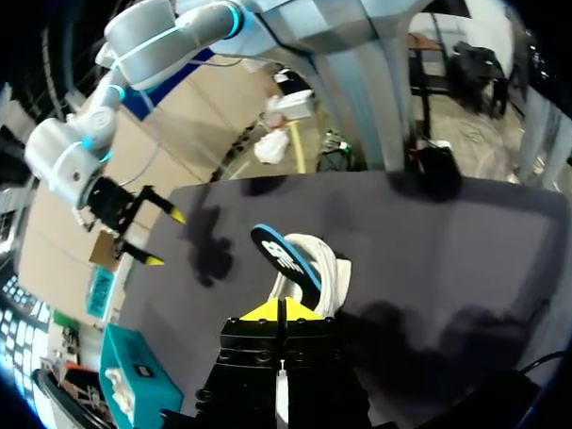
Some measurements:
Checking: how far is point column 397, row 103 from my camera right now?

~0.51 m

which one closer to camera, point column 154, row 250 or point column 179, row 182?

Point column 154, row 250

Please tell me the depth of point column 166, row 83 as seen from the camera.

~1.22 m

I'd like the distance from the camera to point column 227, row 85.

~2.14 m

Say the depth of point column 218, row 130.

~2.25 m

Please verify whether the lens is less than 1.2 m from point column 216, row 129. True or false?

False

